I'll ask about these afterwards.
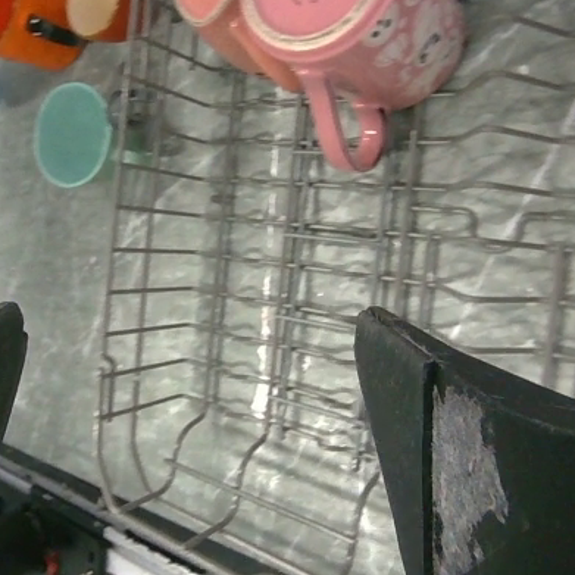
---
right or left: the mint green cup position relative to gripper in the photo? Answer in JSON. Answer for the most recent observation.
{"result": "left"}

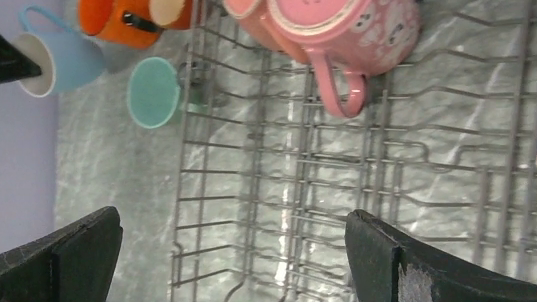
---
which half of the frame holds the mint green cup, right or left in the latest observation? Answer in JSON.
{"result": "left"}

